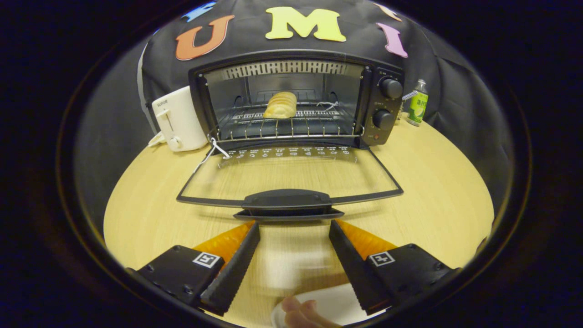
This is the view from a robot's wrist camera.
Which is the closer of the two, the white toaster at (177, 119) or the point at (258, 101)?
white toaster at (177, 119)
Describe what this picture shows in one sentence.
A gripper with black and orange jaws faces a black toaster oven with bread inside, on a light wooden table with a white appliance and a green bottle on either side and colourful letters on the dark cloth behind.
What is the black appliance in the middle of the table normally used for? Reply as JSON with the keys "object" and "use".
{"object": "toaster oven", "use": "toasting, baking or heating food"}
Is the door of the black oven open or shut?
The oven door is open.
